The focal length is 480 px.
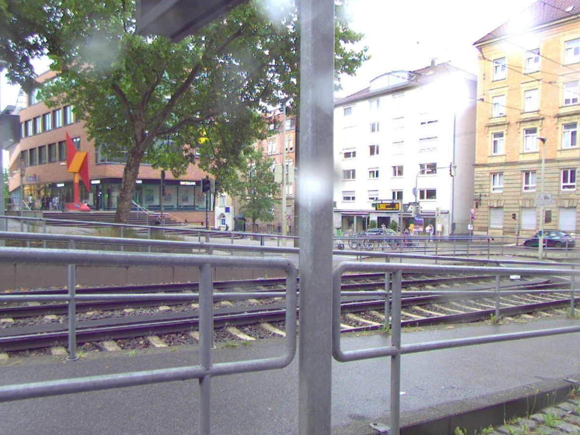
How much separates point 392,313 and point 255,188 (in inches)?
1602

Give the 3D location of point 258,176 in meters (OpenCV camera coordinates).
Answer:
(-3.40, -4.13, 50.55)

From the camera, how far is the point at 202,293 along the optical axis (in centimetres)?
919

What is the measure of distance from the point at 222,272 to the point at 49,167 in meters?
42.8

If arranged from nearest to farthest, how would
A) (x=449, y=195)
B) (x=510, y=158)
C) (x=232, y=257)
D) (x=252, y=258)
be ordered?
1. (x=232, y=257)
2. (x=252, y=258)
3. (x=510, y=158)
4. (x=449, y=195)

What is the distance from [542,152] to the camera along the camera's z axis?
47.8m

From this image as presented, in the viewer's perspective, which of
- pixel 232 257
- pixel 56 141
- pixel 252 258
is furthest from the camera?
pixel 56 141

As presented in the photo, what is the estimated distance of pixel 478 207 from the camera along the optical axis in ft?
172

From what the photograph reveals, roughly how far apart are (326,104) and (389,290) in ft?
31.7

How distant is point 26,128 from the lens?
52.9 meters

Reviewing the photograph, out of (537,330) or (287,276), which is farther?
(287,276)

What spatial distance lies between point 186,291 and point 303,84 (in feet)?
28.5

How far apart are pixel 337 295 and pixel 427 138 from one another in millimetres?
49888

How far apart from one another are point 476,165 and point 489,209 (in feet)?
15.0

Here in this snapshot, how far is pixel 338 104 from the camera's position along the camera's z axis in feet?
7.27

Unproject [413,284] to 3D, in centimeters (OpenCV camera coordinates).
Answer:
(315, 168, 1291)

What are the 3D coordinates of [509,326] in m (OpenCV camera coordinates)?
(2.98, 1.45, 6.98)

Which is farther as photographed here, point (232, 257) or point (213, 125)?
point (213, 125)

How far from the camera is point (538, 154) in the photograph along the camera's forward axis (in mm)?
47970

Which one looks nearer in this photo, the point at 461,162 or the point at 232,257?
the point at 232,257

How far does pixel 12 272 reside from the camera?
915cm

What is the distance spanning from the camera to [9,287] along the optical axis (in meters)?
9.05

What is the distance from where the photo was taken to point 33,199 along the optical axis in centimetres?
5153
